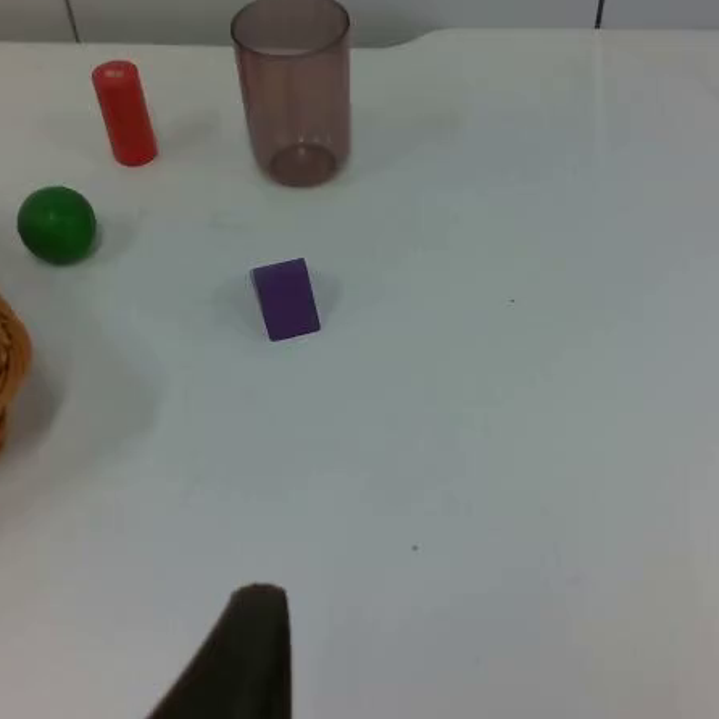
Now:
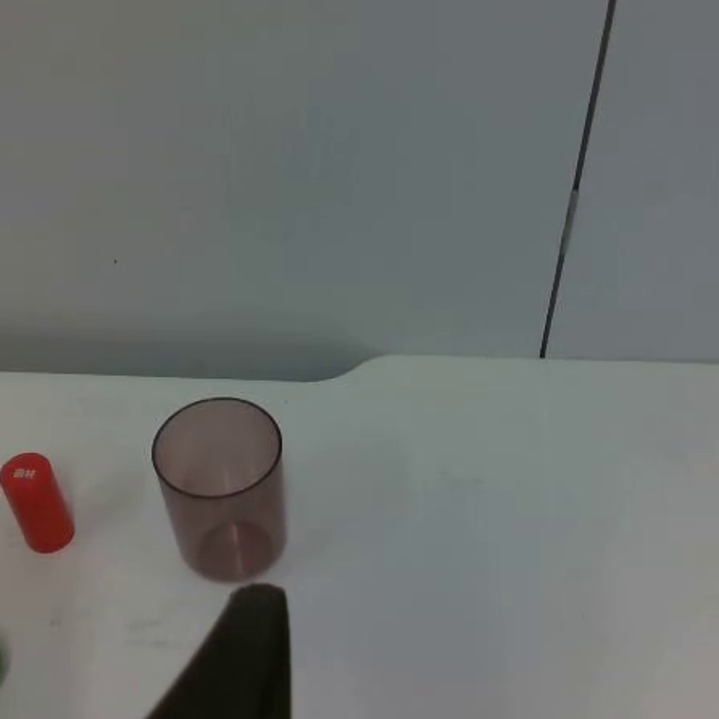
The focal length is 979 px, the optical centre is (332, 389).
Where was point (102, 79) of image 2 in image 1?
out of view
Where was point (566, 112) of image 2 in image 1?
out of view
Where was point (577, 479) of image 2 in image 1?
[626, 117]
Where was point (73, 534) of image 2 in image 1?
[155, 154]
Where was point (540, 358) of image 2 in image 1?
[594, 28]
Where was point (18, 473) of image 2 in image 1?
[109, 73]
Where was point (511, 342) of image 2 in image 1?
[566, 15]
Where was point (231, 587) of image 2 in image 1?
[298, 192]
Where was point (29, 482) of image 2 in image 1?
[119, 81]
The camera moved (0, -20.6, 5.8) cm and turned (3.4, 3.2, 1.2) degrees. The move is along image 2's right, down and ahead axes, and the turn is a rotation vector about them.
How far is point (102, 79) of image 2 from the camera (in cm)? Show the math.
In image 1: out of view, so can't triangulate
Depth by eye ≈ 55.8 cm
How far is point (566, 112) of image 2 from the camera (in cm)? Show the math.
In image 1: out of view, so can't triangulate
Depth by eye ≈ 55.3 cm
